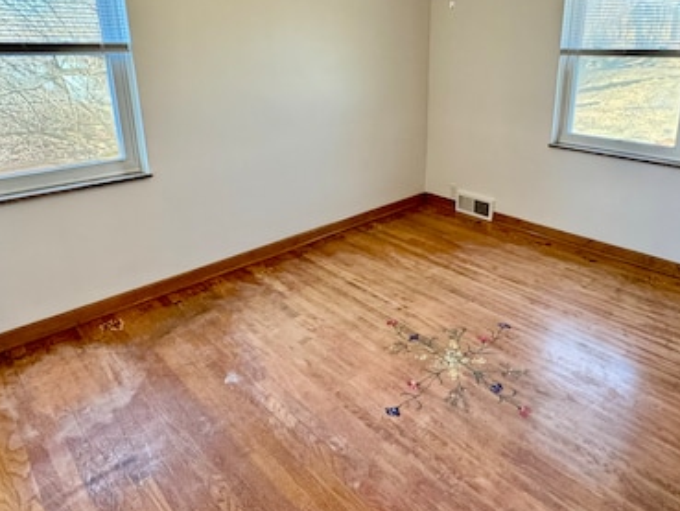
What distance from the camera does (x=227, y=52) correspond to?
2.77 metres

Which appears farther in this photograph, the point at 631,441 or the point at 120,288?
the point at 120,288

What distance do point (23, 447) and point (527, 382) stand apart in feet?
6.64

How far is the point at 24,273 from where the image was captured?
100 inches

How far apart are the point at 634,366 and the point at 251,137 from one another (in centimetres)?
254

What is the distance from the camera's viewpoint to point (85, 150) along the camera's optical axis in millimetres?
2543

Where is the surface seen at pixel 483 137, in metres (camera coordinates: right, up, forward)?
(1.21, 1.00, 3.68)

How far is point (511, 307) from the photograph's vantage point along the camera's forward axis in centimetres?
272

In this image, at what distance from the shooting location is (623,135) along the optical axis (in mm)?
2859

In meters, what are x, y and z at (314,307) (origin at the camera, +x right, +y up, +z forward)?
(-0.12, -0.27, 2.83)

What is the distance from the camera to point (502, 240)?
3536 mm

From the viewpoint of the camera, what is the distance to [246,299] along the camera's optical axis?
9.66ft

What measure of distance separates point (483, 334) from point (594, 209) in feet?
4.74

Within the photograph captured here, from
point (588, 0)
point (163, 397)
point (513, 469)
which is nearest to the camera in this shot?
point (513, 469)

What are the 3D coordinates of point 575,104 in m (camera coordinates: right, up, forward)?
(1.69, 1.08, 3.02)

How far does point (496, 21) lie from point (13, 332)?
3552mm

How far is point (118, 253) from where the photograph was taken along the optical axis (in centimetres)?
280

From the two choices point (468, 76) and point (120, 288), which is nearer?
point (120, 288)

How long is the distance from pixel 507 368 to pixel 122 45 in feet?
8.24

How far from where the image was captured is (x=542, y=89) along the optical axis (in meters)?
3.14

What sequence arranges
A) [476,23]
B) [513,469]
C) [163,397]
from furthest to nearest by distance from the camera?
[476,23] → [163,397] → [513,469]

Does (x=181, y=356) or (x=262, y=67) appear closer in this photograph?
(x=181, y=356)

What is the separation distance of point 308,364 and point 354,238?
1522 millimetres
